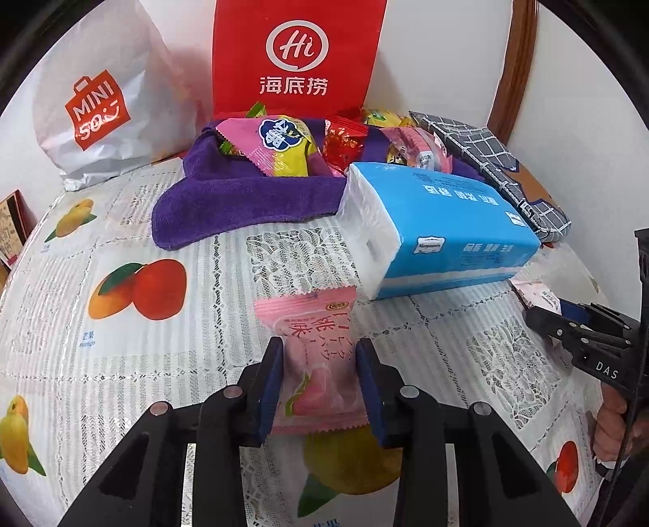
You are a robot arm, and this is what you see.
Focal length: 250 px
the depth at point (325, 92), in cm?

28.2

If you measured from the camera, would point (495, 360) or point (200, 142) be closer?

point (495, 360)

How far apart, point to point, are point (279, 118) and point (325, 92), in cm?

17.3

Let me know the depth of point (279, 118). [cm]

17.8

Point (460, 427) closer than point (346, 292)? Return a boolean.

true

From this vantage point, how far off is point (377, 321), in cm?

14.7

